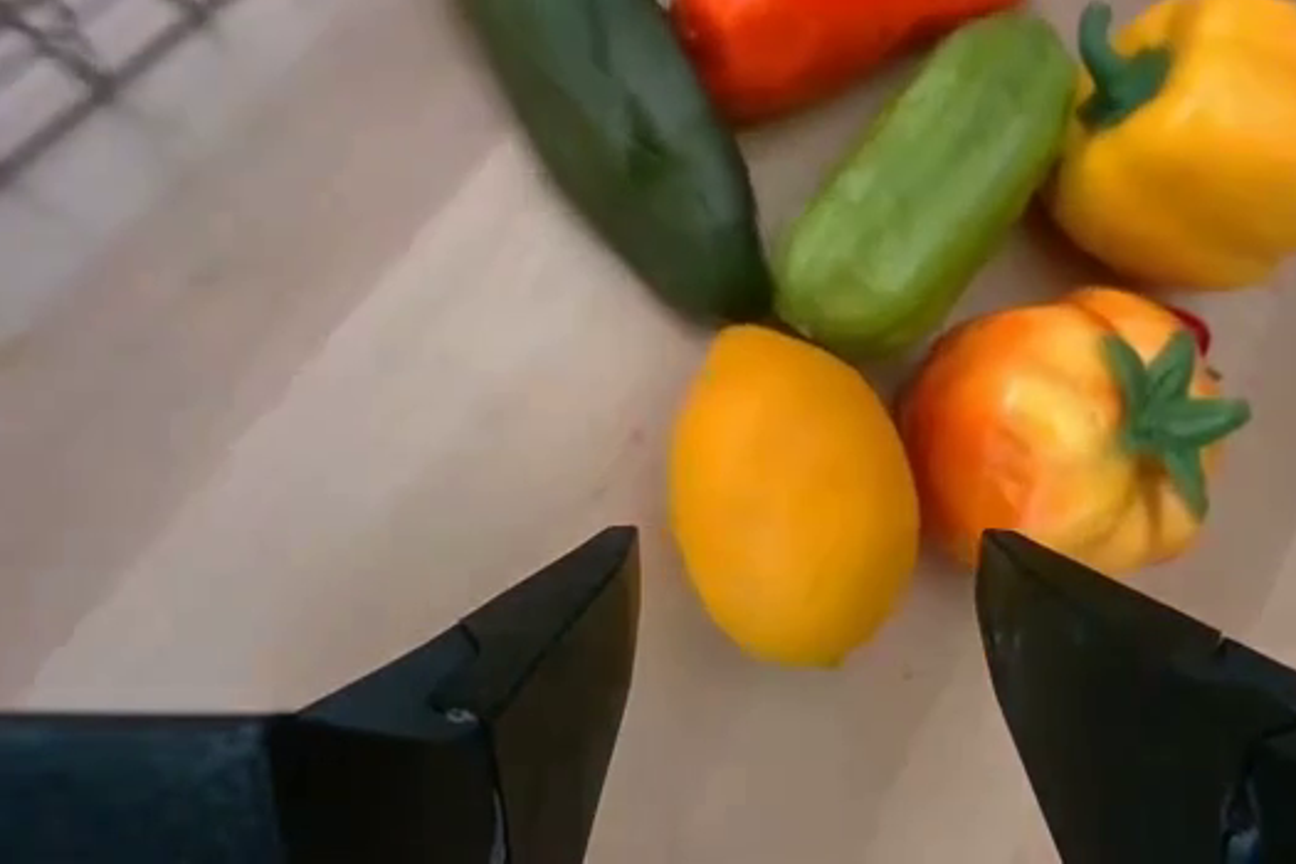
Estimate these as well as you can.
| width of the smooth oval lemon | 6 cm. |
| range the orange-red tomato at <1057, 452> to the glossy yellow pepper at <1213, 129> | 10 cm. |
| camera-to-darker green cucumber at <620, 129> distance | 20 cm. |
